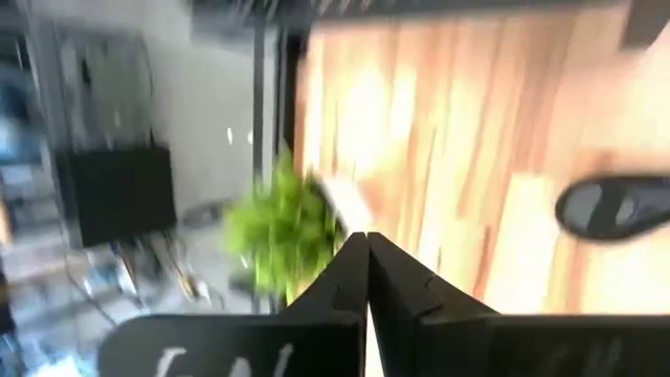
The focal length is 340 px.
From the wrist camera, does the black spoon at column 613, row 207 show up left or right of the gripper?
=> right
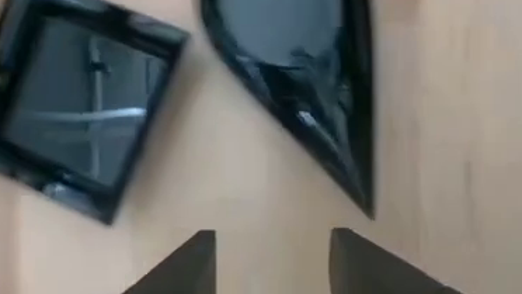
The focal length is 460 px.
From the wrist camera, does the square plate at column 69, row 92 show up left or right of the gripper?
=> left
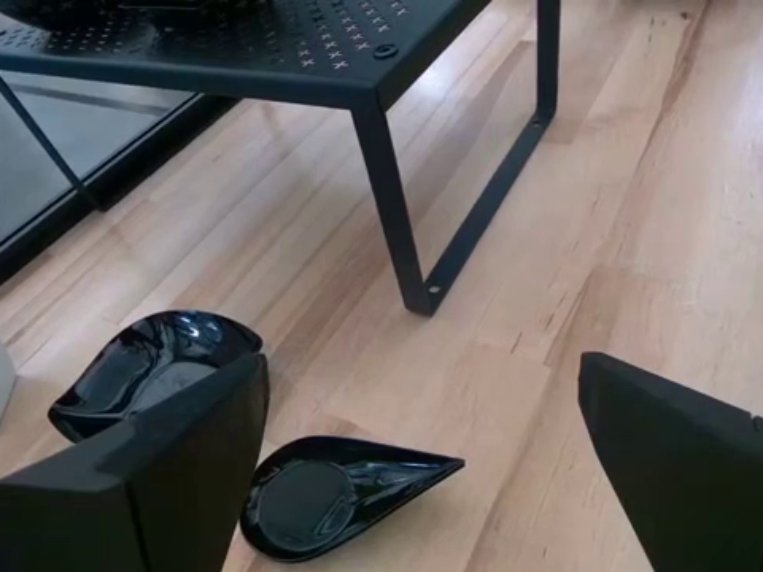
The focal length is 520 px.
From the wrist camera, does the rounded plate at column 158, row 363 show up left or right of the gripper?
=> left
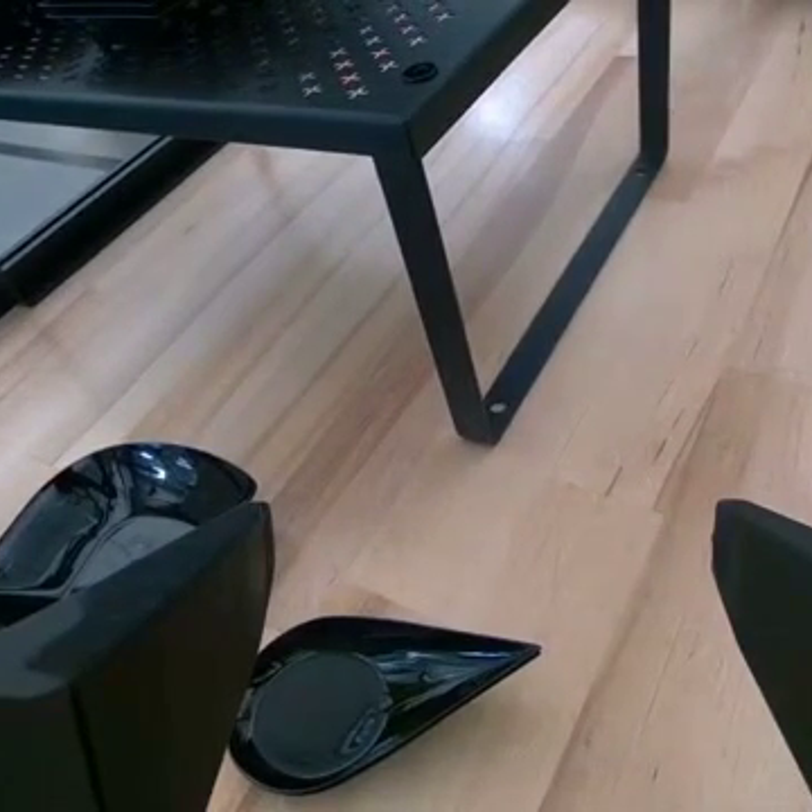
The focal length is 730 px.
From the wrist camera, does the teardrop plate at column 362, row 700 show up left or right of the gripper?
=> left
